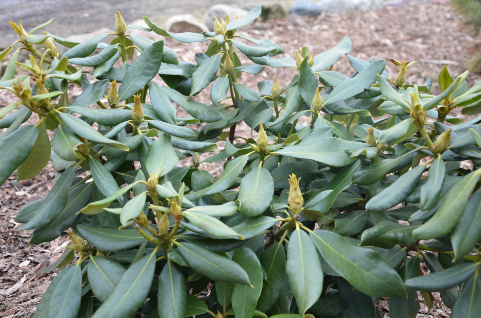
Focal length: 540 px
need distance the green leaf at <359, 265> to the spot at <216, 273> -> Approximately 13.8 centimetres
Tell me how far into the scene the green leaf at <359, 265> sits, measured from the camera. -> Approximately 51.4 centimetres
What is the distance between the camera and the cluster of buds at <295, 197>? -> Approximately 52.5 centimetres
